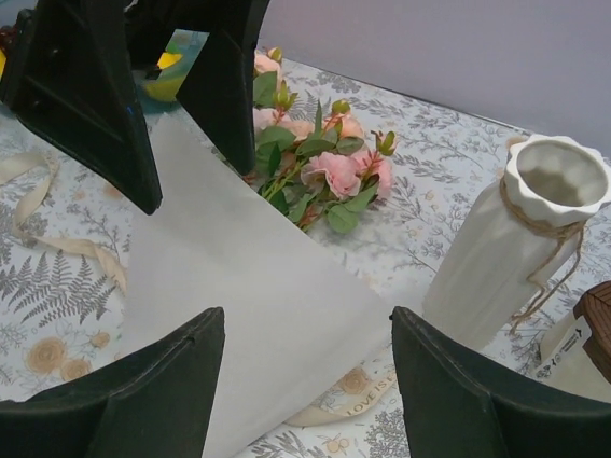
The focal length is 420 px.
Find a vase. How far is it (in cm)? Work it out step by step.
Position in the image: (558, 181)
Edge pixels: (471, 210), (559, 267)
Apparent size = sqrt((559 - 471)^2 + (267 - 210)^2) = 105 px
True size: about 7.4 cm
Distance = focal length * true size / apparent size = 420 * 7.4 / 105 = 29.6 cm
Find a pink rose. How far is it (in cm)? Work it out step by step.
Position in the image: (337, 169)
Edge pixels: (308, 163), (360, 184)
Apparent size = sqrt((360 - 308)^2 + (184 - 163)^2) = 56 px
True size: about 6.9 cm
Distance = focal length * true size / apparent size = 420 * 6.9 / 56 = 51.8 cm
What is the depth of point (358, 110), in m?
0.664
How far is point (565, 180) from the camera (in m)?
0.300
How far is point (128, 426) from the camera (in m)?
0.074
